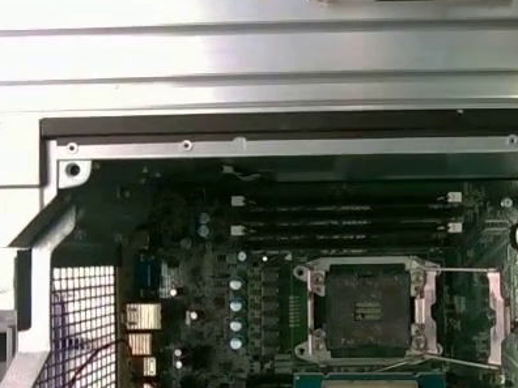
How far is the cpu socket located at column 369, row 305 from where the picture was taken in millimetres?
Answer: 363
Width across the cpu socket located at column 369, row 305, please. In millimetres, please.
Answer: 86
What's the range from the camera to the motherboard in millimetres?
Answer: 366
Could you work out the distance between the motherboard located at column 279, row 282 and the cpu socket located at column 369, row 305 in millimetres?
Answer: 65
